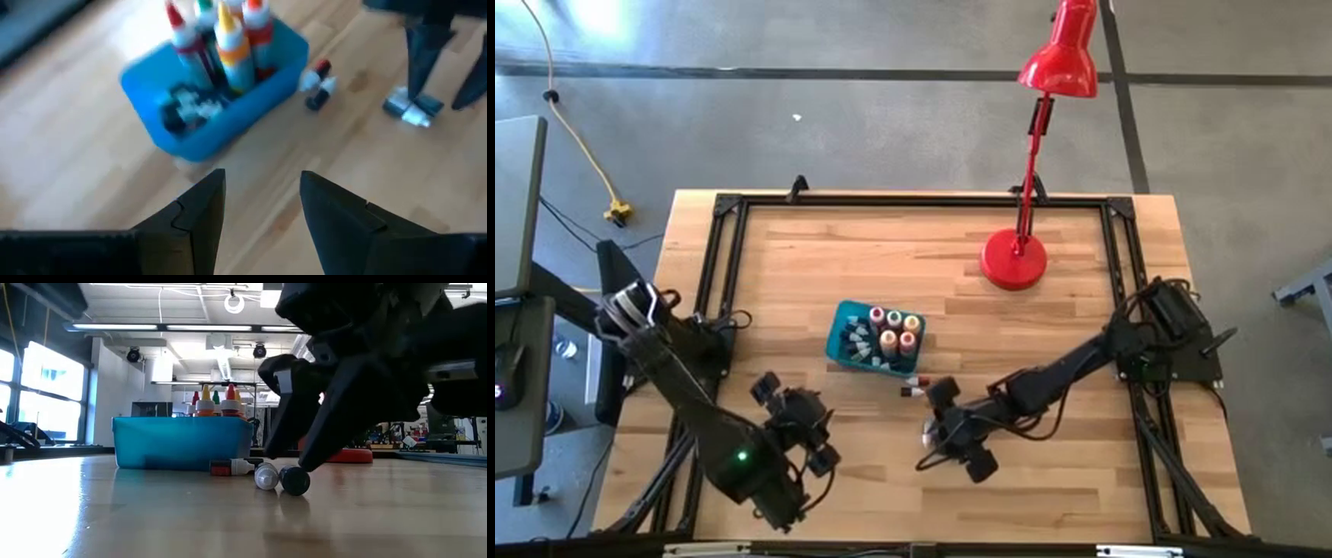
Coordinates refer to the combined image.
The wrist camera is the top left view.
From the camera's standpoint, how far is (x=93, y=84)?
1.240 ft

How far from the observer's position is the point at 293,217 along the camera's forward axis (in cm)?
25.2

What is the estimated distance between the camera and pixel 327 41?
332 millimetres

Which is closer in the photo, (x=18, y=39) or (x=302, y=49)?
(x=302, y=49)

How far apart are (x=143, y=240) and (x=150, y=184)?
280 mm

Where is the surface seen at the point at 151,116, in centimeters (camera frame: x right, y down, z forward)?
(-10.8, -2.7, 28.4)

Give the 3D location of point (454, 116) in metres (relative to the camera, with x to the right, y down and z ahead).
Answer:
(0.226, -0.025, 0.263)

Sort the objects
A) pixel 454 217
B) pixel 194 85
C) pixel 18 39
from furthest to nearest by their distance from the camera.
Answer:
pixel 18 39
pixel 194 85
pixel 454 217

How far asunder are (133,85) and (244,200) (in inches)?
7.23

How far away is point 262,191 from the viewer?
268mm

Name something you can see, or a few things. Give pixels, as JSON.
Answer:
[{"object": "tub", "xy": [209, 114]}]

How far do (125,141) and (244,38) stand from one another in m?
0.20

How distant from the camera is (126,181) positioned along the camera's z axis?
0.991 ft

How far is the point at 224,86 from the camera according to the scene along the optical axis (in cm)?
32.8

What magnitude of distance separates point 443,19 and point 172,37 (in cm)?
24.3

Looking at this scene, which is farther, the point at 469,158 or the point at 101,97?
the point at 101,97

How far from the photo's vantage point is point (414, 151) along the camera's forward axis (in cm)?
25.6

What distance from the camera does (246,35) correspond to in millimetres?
256
